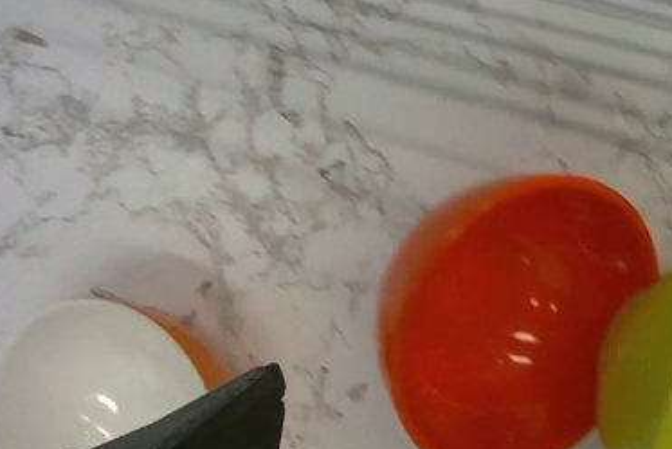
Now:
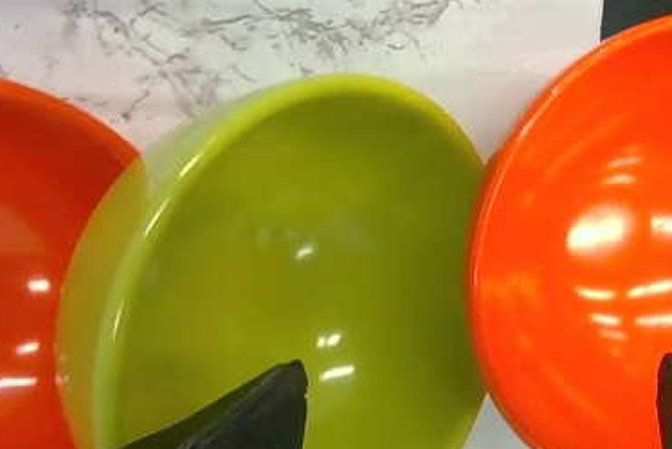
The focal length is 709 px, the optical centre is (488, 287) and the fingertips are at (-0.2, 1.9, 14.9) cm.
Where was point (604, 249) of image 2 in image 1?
out of view
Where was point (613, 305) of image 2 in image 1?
out of view
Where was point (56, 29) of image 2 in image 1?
[610, 154]
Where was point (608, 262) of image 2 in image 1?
out of view
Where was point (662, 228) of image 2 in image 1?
out of view
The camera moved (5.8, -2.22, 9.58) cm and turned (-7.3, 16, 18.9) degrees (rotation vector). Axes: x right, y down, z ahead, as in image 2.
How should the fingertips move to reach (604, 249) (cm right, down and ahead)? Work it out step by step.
In image 1: out of view, so can't triangulate
Estimated depth: about 18.2 cm
Right of the camera = (x - centre x) * depth / focal length = (604 - 488) * 18.2 / 709 = 3.0 cm
Down from the camera = (y - centre y) * depth / focal length = (249 - 287) * 18.2 / 709 = -1.0 cm
Offset = (right, down, depth) - fingertips = (3.0, -1.0, 18.2) - (-0.2, 1.9, 14.9) = (3.2, -2.9, 3.3) cm
Is that point where the fingertips would close? no
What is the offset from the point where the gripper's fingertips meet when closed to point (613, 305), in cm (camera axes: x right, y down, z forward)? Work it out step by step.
In image 1: out of view, so can't triangulate
Estimated depth: about 18.5 cm
Right of the camera = (x - centre x) * depth / focal length = (613 - 488) * 18.5 / 709 = 3.3 cm
Down from the camera = (y - centre y) * depth / focal length = (305 - 287) * 18.5 / 709 = 0.5 cm
Offset = (right, down, depth) - fingertips = (3.3, 0.5, 18.5) - (-0.2, 1.9, 14.9) = (3.5, -1.4, 3.6) cm
Is that point where the fingertips would close? no
